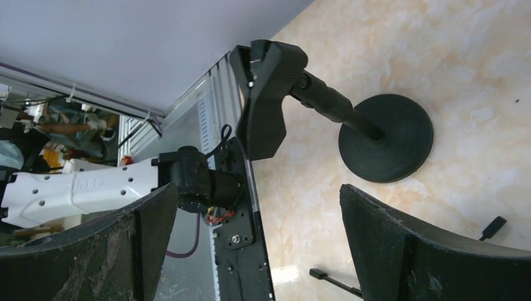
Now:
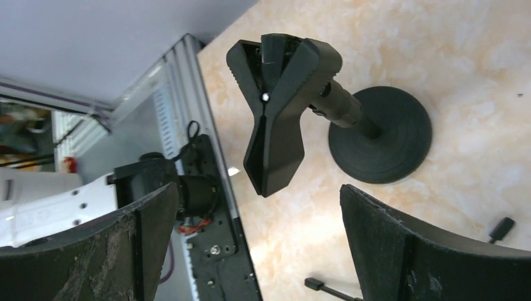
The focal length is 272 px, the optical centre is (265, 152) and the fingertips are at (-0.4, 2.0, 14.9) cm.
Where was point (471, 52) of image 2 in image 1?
[472, 62]
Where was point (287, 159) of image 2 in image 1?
[268, 135]
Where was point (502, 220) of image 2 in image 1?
[494, 219]
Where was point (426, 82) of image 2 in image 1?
[430, 90]
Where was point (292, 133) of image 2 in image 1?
[272, 115]
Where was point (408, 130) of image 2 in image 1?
[408, 132]
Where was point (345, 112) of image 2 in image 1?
[331, 106]
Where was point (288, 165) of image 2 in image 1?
[270, 141]
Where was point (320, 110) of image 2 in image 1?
[306, 102]
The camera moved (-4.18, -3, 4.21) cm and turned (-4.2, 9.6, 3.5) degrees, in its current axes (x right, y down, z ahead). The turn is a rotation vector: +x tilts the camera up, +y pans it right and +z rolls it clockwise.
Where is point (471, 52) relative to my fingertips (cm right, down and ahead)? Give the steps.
Match in image 1: (472, 62)
Lens distortion: small
Without the rotation = (472, 62) rotated by (4.2, -9.6, -3.5) degrees = (406, 39)
Parallax in x = 406 - 471 = -65 px
Pixels from centre = 406 - 265 = 141 px
Depth = (focal length * move right - pixels from centre * move ahead) / parallax = (272 * (-4.18) - 141 * 4.21) / (-65) = (-1136.96 - 593.61) / (-65) = -1730.57 / (-65) = 26.6 cm
Right of the camera ≈ 20.4 cm
Down from the camera ≈ -9.9 cm
From the fingertips = (right, down, depth) - fingertips = (20.4, -9.9, 26.6) - (-0.4, 2.0, 14.9) = (20.8, -11.9, 11.7) cm
Between the fingers? no
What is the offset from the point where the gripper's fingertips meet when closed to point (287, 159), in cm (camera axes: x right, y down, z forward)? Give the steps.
Match in image 1: (268, 135)
Lens distortion: small
Without the rotation = (268, 135) rotated by (4.2, -9.6, -3.5) degrees = (220, 116)
Parallax in x = 220 - 287 = -67 px
Pixels from centre = 220 - 265 = -45 px
Depth = (focal length * move right - pixels from centre * move ahead) / parallax = (272 * (-4.18) - (-45) * 4.21) / (-67) = (-1136.96 - (-189.45)) / (-67) = -947.51 / (-67) = 14.1 cm
Right of the camera = (x - centre x) * depth / focal length = (287 - 265) * 14.1 / 272 = 1.1 cm
Down from the camera = (y - centre y) * depth / focal length = (159 - 152) * 14.1 / 272 = 0.4 cm
From the fingertips = (right, down, depth) - fingertips = (1.1, 0.4, 14.1) - (-0.4, 2.0, 14.9) = (1.5, -1.6, -0.8) cm
Between the fingers? maybe
